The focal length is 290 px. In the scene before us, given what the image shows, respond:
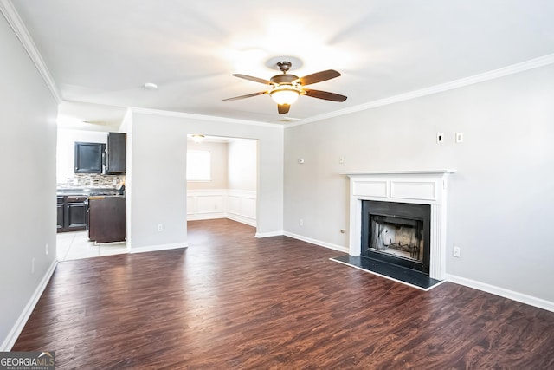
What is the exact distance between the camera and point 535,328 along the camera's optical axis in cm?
250

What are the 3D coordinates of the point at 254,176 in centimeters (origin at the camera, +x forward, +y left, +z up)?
(811, 65, 25)

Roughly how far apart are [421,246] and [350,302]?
1.71 meters

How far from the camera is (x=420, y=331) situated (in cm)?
244

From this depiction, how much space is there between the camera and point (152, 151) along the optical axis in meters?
5.11

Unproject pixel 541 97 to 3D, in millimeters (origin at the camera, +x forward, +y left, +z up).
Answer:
(2930, -2704, 894)

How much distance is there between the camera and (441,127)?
12.2ft

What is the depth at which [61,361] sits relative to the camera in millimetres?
1998

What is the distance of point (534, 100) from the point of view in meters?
2.97

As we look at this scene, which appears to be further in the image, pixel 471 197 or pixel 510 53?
pixel 471 197

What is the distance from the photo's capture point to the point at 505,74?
316cm

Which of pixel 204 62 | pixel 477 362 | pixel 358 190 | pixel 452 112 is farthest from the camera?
pixel 358 190

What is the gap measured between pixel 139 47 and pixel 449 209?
155 inches

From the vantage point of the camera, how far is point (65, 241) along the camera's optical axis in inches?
230

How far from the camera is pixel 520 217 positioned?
3.05 meters

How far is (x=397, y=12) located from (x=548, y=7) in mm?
1020

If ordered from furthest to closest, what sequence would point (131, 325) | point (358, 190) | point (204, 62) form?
1. point (358, 190)
2. point (204, 62)
3. point (131, 325)

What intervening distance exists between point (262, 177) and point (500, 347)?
486cm

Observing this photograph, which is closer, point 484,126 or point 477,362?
point 477,362

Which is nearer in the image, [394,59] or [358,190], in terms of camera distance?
[394,59]

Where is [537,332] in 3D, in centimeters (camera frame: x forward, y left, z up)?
(245, -222, -126)

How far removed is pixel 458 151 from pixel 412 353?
2.53 meters

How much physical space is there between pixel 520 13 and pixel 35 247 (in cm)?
478
